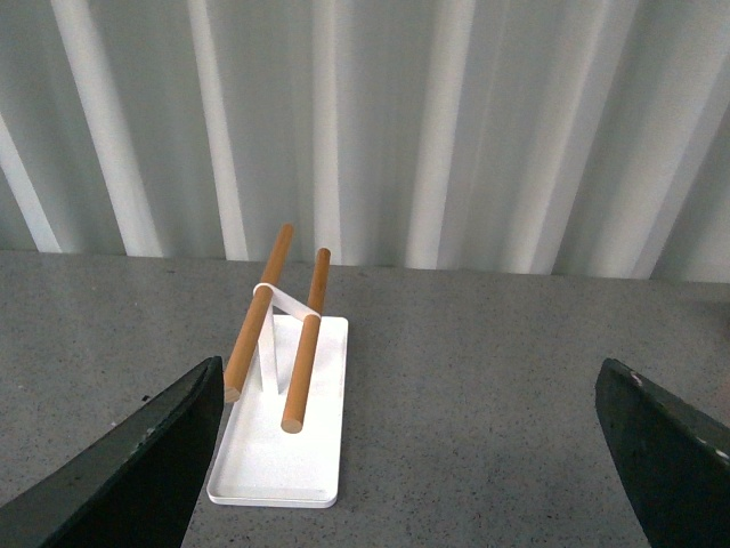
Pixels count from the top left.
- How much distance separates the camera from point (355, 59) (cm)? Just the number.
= 54.7
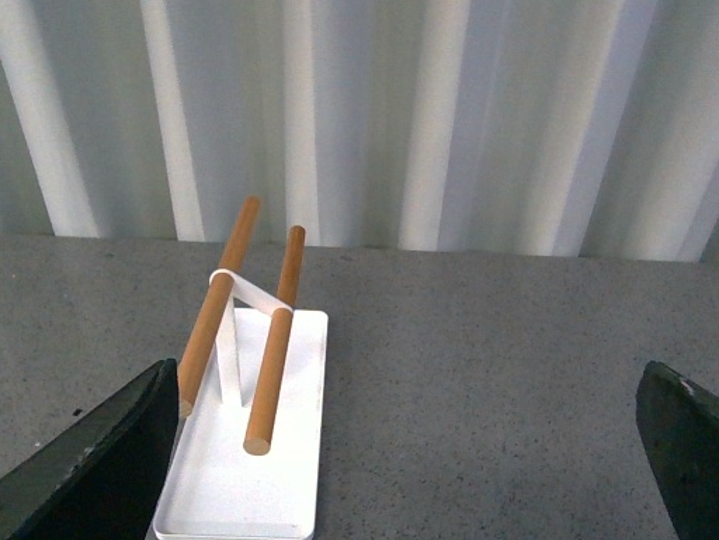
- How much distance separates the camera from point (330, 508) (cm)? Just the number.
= 39.4
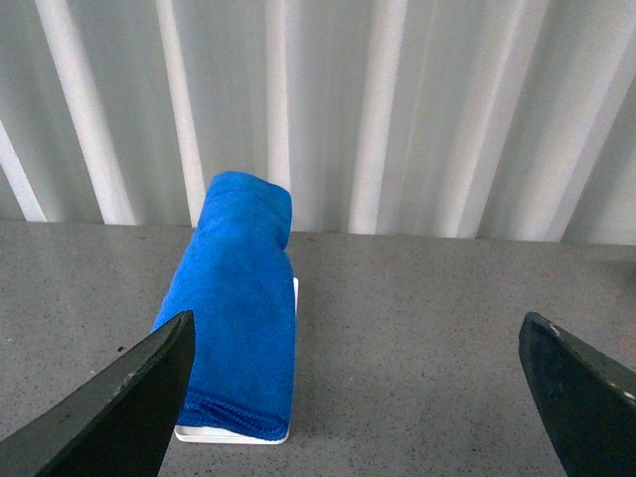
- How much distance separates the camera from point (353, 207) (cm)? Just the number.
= 69.5
